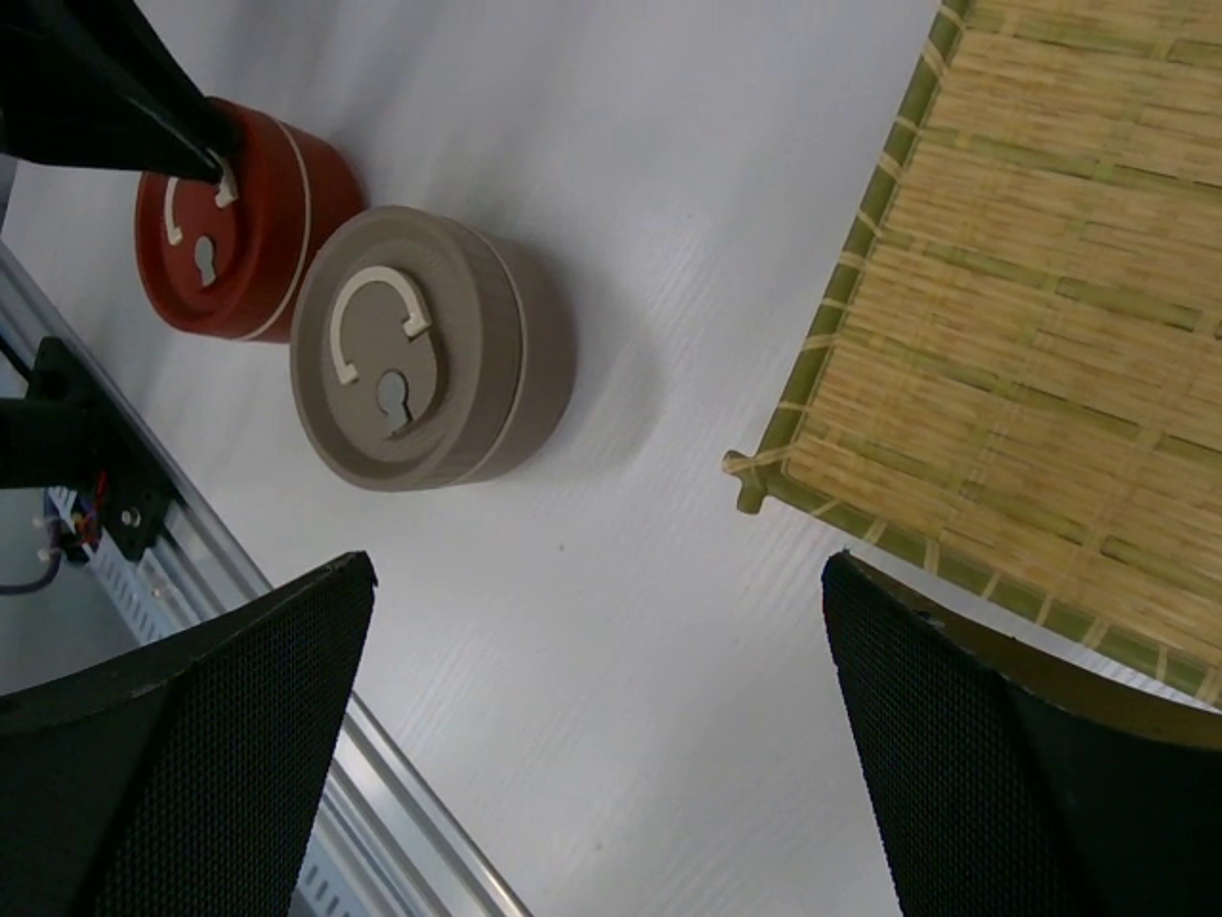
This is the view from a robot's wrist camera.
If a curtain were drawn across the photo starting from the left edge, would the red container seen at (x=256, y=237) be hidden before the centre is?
yes
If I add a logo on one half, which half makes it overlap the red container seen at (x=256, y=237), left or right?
left
